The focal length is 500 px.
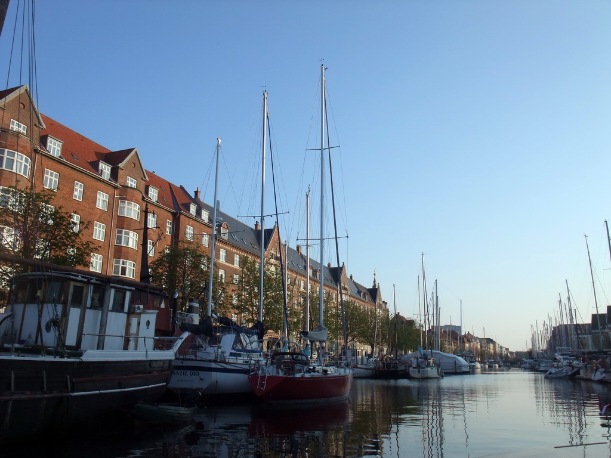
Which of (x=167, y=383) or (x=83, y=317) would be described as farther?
(x=167, y=383)

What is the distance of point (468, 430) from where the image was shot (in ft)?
61.8

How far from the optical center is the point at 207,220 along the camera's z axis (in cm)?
6431

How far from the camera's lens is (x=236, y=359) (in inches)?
1113

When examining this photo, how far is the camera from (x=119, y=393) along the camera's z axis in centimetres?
1777

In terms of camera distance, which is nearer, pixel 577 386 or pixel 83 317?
pixel 83 317

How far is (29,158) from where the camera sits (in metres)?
36.8

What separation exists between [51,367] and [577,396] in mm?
35612

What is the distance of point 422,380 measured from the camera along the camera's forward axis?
60500 mm

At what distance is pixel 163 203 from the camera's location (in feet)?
184

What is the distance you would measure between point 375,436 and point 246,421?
601cm

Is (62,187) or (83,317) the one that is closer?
(83,317)

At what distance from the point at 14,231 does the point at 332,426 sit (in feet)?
70.7

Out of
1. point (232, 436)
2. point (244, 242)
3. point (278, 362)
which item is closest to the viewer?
point (232, 436)

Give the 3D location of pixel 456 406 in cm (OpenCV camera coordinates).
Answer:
(866, 1017, 2853)

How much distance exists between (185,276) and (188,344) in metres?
14.1

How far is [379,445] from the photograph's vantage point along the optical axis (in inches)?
609

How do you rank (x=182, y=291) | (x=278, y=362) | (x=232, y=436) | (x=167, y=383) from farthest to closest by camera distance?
(x=182, y=291) > (x=278, y=362) > (x=167, y=383) > (x=232, y=436)

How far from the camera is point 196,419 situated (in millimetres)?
20922

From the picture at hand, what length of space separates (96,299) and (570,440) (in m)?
16.9

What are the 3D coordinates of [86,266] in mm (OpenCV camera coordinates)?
(-13575, 2352, 30922)

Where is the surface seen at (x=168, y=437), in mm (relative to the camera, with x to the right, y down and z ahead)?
(-4502, 6856, 16375)

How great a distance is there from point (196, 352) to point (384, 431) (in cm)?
1230
